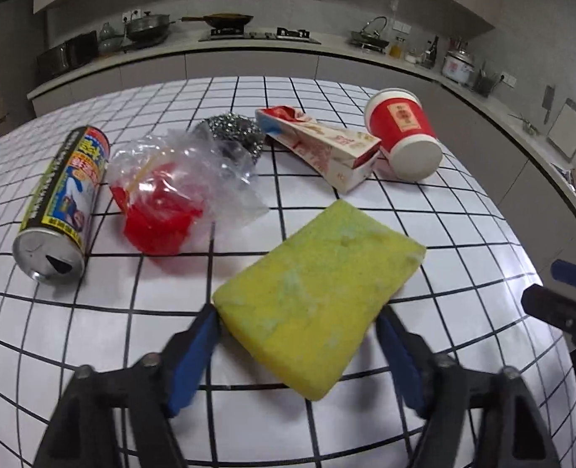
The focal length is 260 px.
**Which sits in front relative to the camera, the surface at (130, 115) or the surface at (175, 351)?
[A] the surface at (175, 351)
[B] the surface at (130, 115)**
A

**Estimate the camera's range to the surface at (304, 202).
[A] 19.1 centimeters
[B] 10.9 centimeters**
A

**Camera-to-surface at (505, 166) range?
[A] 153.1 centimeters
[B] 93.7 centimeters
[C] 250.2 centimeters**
B

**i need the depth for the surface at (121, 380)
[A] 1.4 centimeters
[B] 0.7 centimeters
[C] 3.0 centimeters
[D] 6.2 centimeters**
D

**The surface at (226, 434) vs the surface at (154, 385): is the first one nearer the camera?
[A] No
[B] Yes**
A

